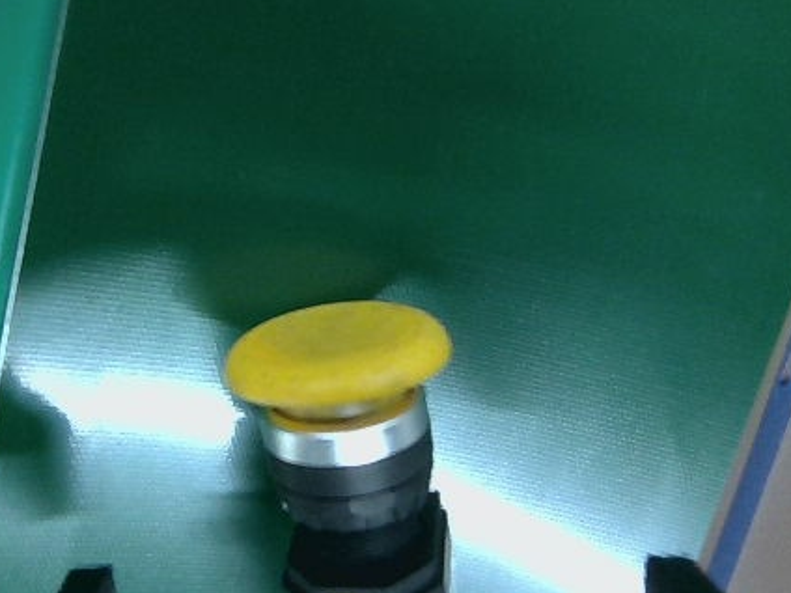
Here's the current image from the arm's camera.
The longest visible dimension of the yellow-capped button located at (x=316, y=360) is 4.1 cm.
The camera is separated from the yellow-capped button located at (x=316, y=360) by 15.1 cm.
